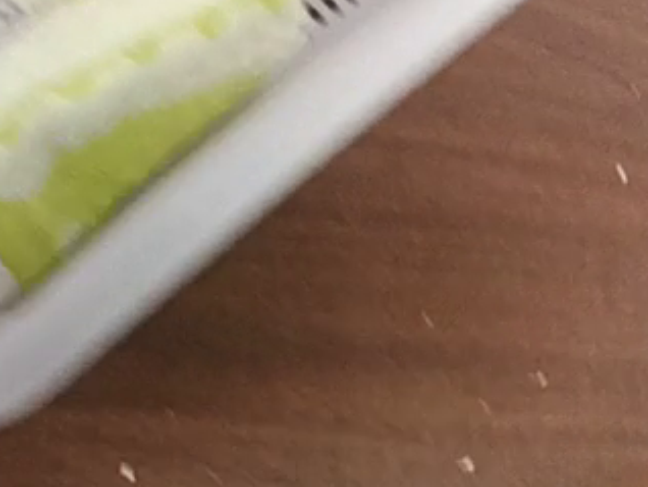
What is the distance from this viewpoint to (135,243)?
0.402 feet

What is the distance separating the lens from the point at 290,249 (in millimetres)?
244

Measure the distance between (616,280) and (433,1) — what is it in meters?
0.179

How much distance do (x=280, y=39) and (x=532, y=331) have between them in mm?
150

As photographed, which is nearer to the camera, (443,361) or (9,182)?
(9,182)

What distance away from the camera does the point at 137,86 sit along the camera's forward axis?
17.7 cm

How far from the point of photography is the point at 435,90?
0.284 m

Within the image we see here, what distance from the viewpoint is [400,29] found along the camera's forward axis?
0.154 m

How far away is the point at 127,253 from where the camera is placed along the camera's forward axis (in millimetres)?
122

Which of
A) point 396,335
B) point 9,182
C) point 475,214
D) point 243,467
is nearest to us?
point 9,182

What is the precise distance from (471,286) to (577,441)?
7.8 cm

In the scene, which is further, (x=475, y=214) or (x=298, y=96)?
(x=475, y=214)

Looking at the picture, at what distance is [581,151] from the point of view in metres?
0.301

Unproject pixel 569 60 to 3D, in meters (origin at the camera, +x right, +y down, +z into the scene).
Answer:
(0.120, -0.092, 0.317)

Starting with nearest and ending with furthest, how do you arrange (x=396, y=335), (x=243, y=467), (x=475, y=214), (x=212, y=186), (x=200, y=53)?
(x=212, y=186) → (x=200, y=53) → (x=243, y=467) → (x=396, y=335) → (x=475, y=214)

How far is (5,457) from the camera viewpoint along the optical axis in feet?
0.639

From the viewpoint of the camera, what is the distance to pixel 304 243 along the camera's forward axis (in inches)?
9.70

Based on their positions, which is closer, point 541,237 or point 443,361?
point 443,361

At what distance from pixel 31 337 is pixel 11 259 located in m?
0.059

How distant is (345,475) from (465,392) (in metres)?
0.057

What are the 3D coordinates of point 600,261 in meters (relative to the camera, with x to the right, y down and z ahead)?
(0.122, 0.006, 0.287)

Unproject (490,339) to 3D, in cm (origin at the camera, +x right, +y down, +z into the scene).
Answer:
(6.4, 3.6, 25.9)

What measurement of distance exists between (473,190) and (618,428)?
11.9 centimetres
